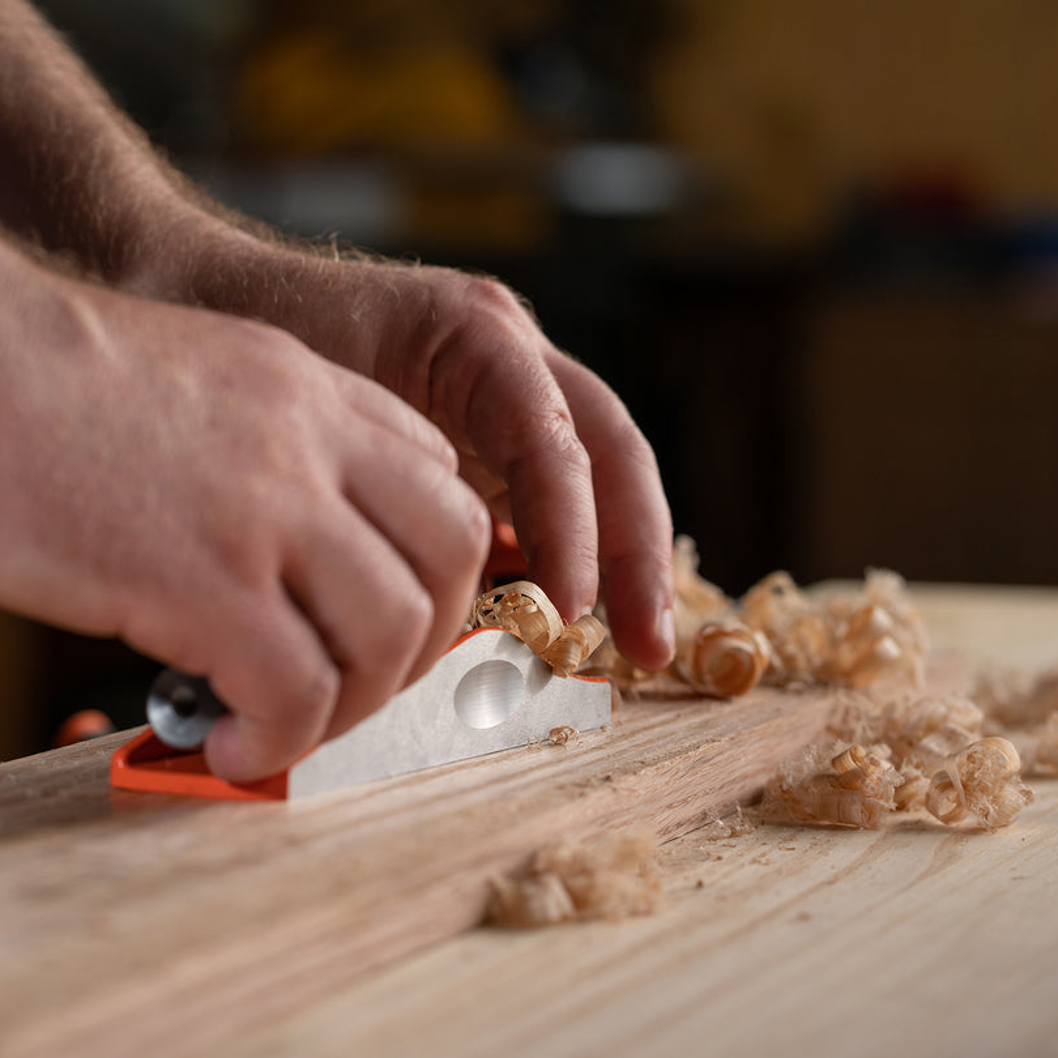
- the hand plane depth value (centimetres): 67.7
